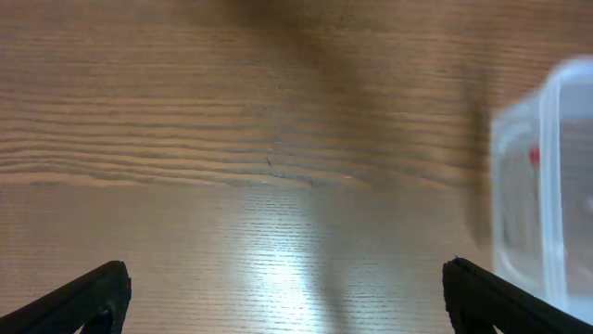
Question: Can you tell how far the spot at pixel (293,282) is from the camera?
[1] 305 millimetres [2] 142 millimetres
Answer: [1] 305 millimetres

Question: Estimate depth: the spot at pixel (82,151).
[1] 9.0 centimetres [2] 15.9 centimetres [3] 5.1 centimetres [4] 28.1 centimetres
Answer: [4] 28.1 centimetres

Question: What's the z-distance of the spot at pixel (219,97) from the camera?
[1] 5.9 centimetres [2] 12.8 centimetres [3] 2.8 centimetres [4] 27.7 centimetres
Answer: [4] 27.7 centimetres

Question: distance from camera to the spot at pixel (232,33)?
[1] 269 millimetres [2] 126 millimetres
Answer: [1] 269 millimetres

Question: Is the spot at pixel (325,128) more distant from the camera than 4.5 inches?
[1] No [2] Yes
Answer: [2] Yes

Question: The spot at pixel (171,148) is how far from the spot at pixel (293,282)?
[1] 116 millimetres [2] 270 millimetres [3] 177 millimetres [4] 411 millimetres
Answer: [3] 177 millimetres

